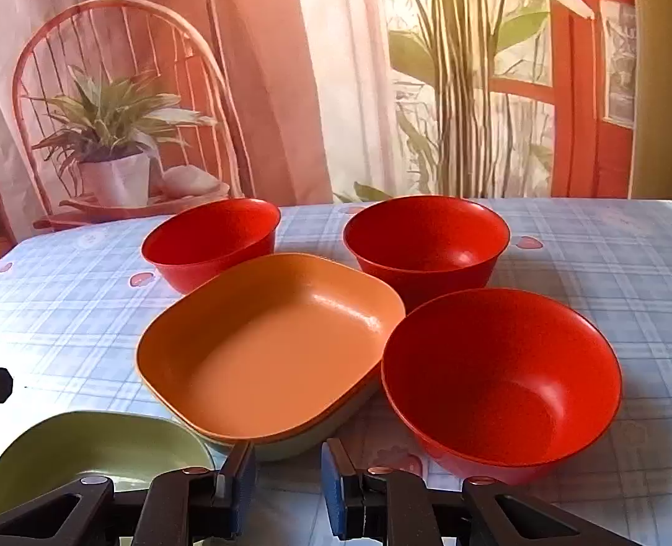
- How much is the distance from the orange plate at x=266, y=354 to the spot at x=87, y=453? In centimeters, please. Tell me briefly.
- Roughly 13 cm in a straight line.
- Which of the spot at x=87, y=453 or the orange plate at x=266, y=354 is the shorter distance from the camera? Tell me briefly.
- The closer one is the spot at x=87, y=453.
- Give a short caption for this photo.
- Colorful dishes on a plaid tablecloth
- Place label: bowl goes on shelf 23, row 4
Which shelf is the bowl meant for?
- The bowl is meant for shelf 23.
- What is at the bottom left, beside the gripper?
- It is a green bowl or dish, partly out of view.
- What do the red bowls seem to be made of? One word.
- Plastic
